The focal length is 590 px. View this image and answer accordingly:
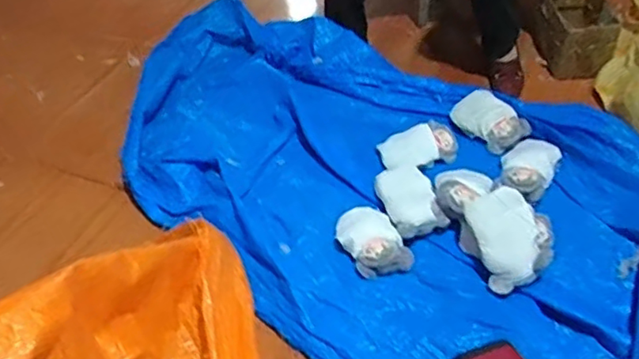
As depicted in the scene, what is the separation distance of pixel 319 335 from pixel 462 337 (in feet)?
0.871

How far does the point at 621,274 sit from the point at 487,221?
288 mm

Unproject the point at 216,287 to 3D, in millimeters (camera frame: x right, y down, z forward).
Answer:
(-178, 186, 1014)

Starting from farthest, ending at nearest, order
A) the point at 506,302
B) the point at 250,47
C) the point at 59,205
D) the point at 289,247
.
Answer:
the point at 250,47, the point at 59,205, the point at 289,247, the point at 506,302

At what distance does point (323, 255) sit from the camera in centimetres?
123.5

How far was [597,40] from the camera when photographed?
149.4 centimetres

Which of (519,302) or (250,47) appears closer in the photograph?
(519,302)

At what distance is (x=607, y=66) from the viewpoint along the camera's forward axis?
1.475 meters

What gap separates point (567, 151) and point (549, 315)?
44.7 centimetres

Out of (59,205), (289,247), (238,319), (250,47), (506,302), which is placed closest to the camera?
(238,319)

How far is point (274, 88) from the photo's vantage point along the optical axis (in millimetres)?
1604

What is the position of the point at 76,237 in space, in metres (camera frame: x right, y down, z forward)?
(-0.569, 0.136, 1.376)

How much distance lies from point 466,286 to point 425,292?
81 mm

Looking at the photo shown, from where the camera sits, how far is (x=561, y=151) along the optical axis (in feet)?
4.471

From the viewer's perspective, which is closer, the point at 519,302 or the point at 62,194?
the point at 519,302

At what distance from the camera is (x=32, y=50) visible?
190.3 cm

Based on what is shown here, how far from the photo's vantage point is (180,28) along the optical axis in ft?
5.728

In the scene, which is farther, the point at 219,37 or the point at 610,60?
the point at 219,37

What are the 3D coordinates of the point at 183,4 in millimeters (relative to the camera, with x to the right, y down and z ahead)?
(-469, -602, 2017)

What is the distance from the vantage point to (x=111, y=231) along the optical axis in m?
1.360

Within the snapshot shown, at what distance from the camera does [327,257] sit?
123.4 centimetres

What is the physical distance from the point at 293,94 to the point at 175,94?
383 mm

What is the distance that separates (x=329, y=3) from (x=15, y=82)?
0.984m
